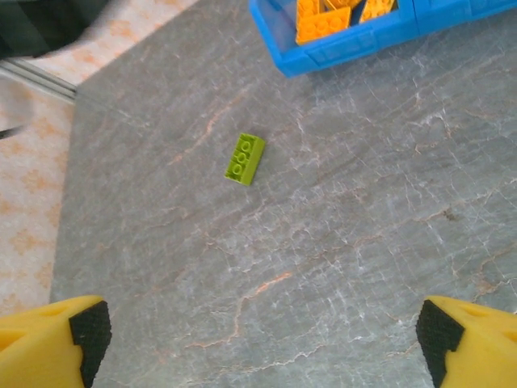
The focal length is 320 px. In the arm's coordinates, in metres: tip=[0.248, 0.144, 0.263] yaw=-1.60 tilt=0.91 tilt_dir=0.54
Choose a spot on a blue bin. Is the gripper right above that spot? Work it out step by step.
Blue bin: pixel (421, 18)
Where the gripper would land: (415, 290)
Error right in the picture ≈ 0.045 m
Error up in the picture ≈ 0.243 m
Picture right, in the arm's axes = (cos(yaw), sin(yaw)) = (cos(-1.60), sin(-1.60)) = (-0.029, -1.000)
Picture up, in the arm's axes = (-sin(yaw), cos(yaw)) = (1.000, -0.029)
Move = error right × picture right + error up × picture up = 0.045 × (-0.029, -1.000) + 0.243 × (1.000, -0.029) = (0.242, -0.052) m
New position = tip + move = (0.248, 0.144) + (0.242, -0.052) = (0.490, 0.092) m
Distance to move = √(0.242² + (-0.052)²) = 0.248 m
Lined up (within 0.02 m)? 0.248 ≥ 0.02, so no
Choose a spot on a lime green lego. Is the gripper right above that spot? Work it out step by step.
Lime green lego: pixel (250, 145)
Where the gripper would land: (415, 290)
Error right in the picture ≈ -0.173 m
Error up in the picture ≈ 0.180 m
Picture right, in the arm's axes = (cos(yaw), sin(yaw)) = (cos(-1.60), sin(-1.60)) = (-0.029, -1.000)
Picture up, in the arm's axes = (-sin(yaw), cos(yaw)) = (1.000, -0.029)
Move = error right × picture right + error up × picture up = -0.173 × (-0.029, -1.000) + 0.180 × (1.000, -0.029) = (0.185, 0.168) m
New position = tip + move = (0.248, 0.144) + (0.185, 0.168) = (0.433, 0.312) m
Distance to move = √(0.185² + 0.168²) = 0.250 m
Lined up (within 0.02 m)? 0.250 ≥ 0.02, so no
